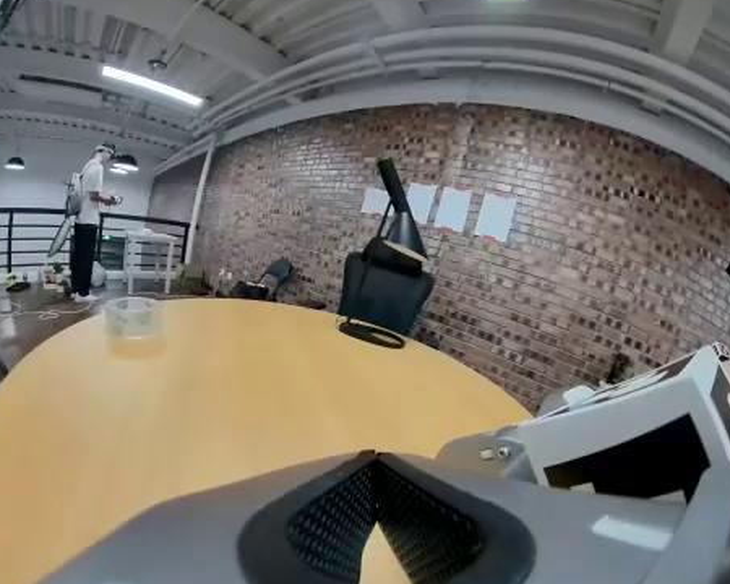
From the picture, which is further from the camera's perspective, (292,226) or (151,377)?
(292,226)

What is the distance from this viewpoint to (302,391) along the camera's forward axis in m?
0.368

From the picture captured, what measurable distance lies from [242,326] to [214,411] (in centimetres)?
33.5

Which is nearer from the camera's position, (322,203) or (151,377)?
(151,377)

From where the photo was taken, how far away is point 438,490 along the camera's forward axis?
61mm

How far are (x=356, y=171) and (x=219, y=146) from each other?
10.381ft

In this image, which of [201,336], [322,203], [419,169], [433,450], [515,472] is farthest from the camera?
[322,203]

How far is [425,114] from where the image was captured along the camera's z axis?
1806 mm

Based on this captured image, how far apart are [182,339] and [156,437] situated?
27.6 centimetres

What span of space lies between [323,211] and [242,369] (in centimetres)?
212.3

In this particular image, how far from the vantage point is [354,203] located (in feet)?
6.950

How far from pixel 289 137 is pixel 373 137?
121.7 cm

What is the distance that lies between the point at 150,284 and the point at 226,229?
5.011 feet

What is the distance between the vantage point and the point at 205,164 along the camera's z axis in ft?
11.907

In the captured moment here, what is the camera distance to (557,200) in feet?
4.260

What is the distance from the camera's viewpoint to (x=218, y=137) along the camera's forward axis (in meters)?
3.569

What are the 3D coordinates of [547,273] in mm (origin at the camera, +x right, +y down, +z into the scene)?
(1119, -152, 1313)

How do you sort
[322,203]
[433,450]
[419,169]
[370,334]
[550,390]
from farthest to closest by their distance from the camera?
[322,203]
[419,169]
[550,390]
[370,334]
[433,450]

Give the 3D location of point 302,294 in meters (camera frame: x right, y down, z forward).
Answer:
(-0.617, 0.016, 2.399)

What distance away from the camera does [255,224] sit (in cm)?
289.8

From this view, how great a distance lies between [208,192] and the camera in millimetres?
3717

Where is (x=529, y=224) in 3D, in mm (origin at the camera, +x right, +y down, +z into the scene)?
(1034, -462, 1387)

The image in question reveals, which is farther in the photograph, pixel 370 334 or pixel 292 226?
pixel 292 226
